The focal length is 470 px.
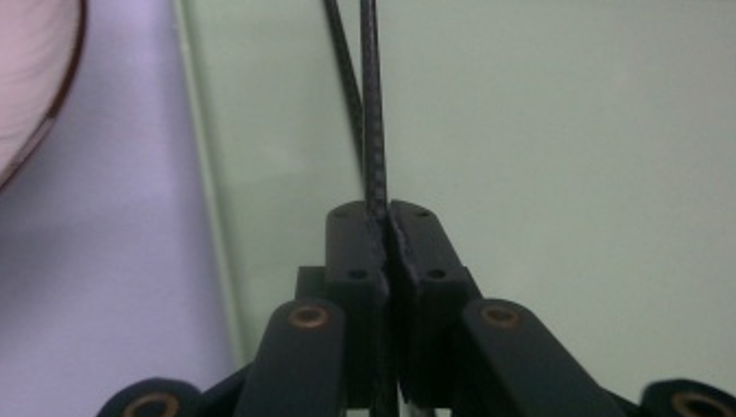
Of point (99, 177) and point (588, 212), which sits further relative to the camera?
point (588, 212)

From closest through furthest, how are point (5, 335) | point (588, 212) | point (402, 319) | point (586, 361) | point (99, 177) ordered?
point (402, 319) < point (5, 335) < point (99, 177) < point (586, 361) < point (588, 212)

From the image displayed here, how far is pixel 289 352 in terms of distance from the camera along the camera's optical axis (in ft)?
0.199

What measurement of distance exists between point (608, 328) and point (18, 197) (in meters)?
0.191

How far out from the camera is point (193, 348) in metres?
0.122

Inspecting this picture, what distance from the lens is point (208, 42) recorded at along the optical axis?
157 millimetres

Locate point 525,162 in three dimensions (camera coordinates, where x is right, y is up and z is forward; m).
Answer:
(0.061, 0.018, 0.190)

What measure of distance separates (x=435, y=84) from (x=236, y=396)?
15.3 centimetres

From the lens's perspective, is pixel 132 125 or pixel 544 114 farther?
pixel 544 114

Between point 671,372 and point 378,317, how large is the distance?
0.149 meters

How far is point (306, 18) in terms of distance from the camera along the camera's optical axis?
17.8 cm

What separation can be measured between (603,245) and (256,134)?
0.137 m

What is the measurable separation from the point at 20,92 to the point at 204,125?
0.160 feet

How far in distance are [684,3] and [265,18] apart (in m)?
0.257

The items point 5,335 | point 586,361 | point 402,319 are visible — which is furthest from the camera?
point 586,361

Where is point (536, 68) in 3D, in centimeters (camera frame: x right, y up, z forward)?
(7.4, 6.2, 21.6)

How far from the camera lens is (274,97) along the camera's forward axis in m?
0.158

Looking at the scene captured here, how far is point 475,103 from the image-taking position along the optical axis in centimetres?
19.3

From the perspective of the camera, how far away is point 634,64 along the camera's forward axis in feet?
0.807

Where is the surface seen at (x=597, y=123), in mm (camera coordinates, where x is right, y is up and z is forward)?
(100, 37, 216)

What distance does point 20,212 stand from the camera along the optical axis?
0.117 meters

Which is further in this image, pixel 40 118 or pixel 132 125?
pixel 132 125

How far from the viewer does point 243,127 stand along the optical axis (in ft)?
0.489
